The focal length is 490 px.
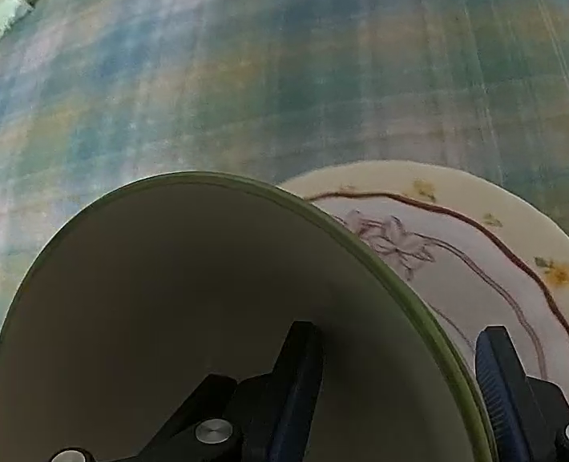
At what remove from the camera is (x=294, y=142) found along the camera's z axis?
27.5 centimetres

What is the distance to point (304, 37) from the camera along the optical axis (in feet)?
0.99

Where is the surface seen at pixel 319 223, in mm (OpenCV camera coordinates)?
(6, -1, 85)

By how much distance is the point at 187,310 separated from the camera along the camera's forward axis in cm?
13.1

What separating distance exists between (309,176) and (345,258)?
0.14 meters

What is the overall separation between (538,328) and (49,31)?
19.25 inches

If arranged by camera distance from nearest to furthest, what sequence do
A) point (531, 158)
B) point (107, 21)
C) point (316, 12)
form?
1. point (531, 158)
2. point (316, 12)
3. point (107, 21)

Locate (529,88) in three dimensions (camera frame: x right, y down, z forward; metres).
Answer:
(0.130, -0.078, 0.236)

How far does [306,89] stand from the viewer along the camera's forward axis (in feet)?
0.94

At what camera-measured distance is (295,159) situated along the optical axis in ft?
0.89

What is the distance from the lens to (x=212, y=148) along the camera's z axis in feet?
0.97

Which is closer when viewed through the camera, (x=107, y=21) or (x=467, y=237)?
(x=467, y=237)

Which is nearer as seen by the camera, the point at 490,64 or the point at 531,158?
the point at 531,158

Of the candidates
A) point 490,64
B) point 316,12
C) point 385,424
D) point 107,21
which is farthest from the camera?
point 107,21

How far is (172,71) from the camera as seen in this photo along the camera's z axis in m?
0.33

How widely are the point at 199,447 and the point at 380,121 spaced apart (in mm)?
217

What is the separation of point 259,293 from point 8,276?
0.29m

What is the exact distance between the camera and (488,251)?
0.561ft

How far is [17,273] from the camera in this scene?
32.9 centimetres

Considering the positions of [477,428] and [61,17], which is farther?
[61,17]

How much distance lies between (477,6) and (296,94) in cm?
12.6

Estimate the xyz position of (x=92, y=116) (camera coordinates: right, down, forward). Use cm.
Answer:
(-15.0, -8.4, 35.1)

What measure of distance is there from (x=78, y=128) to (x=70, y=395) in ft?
0.90
